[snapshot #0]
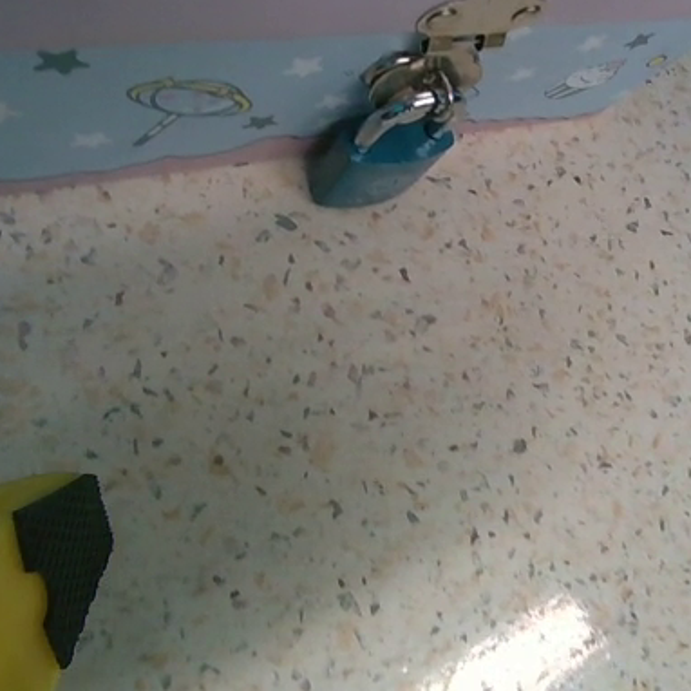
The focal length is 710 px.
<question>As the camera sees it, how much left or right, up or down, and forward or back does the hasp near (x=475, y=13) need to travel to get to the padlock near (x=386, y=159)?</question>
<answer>1.6cm left; 1.8cm down; 3.3cm forward</answer>
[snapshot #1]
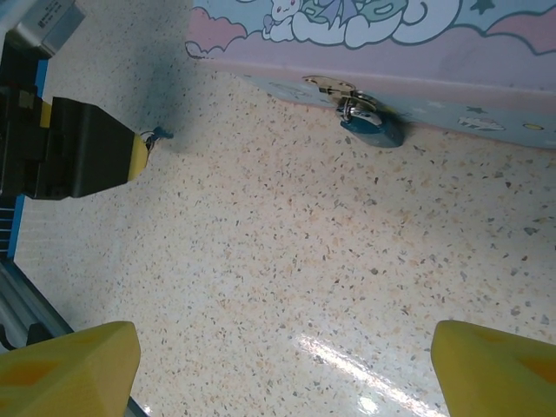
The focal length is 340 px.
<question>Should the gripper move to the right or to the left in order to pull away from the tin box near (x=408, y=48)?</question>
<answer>left</answer>
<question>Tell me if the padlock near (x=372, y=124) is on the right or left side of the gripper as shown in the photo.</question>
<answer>right</answer>
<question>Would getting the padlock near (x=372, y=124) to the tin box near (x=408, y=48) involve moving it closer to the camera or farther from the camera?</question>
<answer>closer</answer>
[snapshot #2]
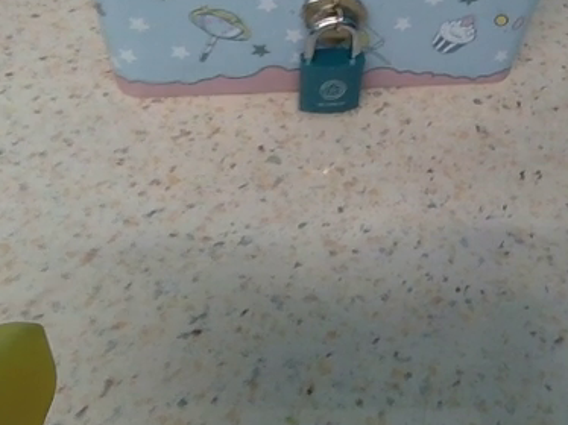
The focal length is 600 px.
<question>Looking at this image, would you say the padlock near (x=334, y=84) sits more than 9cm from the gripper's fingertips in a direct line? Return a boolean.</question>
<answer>true</answer>
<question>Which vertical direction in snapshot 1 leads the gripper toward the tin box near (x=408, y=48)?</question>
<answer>up</answer>
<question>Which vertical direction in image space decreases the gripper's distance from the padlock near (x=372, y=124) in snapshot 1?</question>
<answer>up</answer>
